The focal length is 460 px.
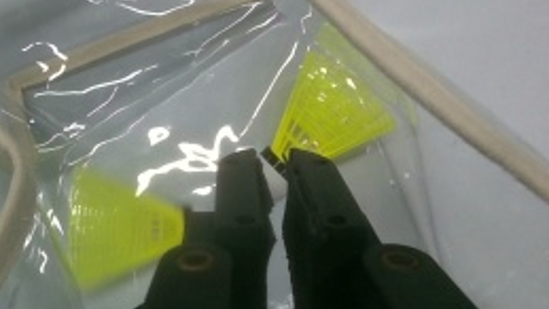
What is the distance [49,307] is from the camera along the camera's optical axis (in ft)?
0.823

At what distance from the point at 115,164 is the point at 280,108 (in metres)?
0.106

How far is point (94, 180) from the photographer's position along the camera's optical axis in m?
0.264

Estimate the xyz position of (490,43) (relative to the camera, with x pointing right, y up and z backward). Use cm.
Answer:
(14.2, 7.4, -32.1)

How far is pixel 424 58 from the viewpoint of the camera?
0.312 meters

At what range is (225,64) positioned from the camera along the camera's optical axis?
0.287 metres

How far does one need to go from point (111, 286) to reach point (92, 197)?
0.174 feet

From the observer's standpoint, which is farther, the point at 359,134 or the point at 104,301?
the point at 359,134

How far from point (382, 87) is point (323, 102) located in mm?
42

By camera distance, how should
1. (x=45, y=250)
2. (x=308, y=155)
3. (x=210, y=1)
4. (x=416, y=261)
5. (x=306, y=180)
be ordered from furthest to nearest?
(x=210, y=1) > (x=45, y=250) > (x=308, y=155) > (x=306, y=180) > (x=416, y=261)

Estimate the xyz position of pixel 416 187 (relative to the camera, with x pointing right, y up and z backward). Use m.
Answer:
(0.088, -0.021, -0.297)

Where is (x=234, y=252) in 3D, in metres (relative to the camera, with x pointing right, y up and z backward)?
(-0.007, -0.018, -0.082)

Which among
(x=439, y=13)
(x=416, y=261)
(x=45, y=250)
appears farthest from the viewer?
(x=439, y=13)

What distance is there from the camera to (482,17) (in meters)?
0.323

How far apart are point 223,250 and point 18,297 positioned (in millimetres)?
231

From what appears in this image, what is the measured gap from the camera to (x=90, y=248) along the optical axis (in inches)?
10.15

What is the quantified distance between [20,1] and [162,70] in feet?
0.318

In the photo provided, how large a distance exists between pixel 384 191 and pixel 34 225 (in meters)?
0.210

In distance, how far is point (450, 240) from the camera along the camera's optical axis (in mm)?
295

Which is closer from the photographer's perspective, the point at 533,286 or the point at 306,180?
the point at 306,180

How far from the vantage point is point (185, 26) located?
11.13 inches

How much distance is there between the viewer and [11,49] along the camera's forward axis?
262mm

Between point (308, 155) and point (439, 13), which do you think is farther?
point (439, 13)
